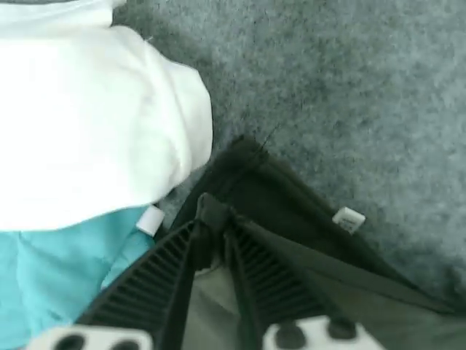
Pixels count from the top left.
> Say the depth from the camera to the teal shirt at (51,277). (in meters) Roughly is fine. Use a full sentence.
Seen from the camera, the teal shirt at (51,277) lies at a depth of 0.14m.
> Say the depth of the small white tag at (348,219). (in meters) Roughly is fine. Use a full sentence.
Seen from the camera, the small white tag at (348,219) lies at a depth of 0.20m.
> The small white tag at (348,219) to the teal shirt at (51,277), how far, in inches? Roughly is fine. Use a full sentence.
The small white tag at (348,219) and the teal shirt at (51,277) are 6in apart.
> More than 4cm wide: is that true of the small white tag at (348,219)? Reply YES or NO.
NO
